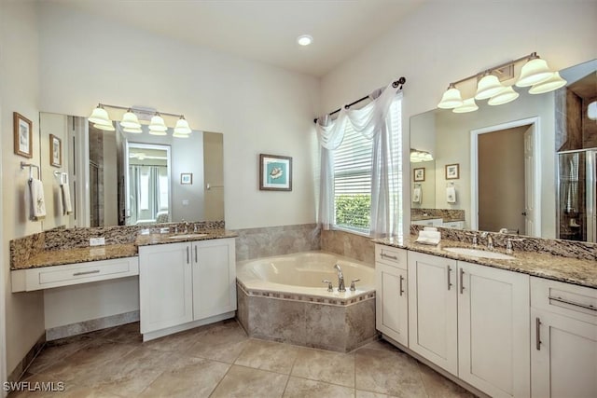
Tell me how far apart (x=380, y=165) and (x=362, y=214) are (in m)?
0.67

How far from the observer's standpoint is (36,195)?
191 cm

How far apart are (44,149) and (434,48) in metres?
3.47

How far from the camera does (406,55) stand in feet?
8.13

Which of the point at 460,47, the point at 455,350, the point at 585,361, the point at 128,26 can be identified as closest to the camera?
the point at 585,361

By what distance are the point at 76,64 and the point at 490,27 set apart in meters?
3.46

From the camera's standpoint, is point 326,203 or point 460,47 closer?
point 460,47

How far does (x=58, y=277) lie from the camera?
6.22 ft

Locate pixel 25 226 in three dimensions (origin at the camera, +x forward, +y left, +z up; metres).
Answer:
(1.93, 2.06, -0.20)

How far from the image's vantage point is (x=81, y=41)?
2.35 m

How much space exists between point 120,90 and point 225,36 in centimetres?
119

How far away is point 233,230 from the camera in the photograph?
10.1ft

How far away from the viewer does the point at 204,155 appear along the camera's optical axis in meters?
2.93

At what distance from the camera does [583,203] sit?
150 centimetres

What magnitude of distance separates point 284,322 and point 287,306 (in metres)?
0.15

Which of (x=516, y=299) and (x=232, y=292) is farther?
(x=232, y=292)

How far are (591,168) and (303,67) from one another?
2940 mm

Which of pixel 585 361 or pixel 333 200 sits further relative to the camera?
pixel 333 200

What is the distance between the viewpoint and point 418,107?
2.38 m

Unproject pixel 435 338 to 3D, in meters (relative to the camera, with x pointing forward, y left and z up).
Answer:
(1.77, -0.95, -0.97)

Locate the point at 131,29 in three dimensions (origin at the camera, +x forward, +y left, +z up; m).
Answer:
(2.56, 1.68, 1.70)

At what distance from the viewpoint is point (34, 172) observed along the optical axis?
202 cm

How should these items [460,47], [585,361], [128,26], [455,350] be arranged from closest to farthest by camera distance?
[585,361], [455,350], [460,47], [128,26]
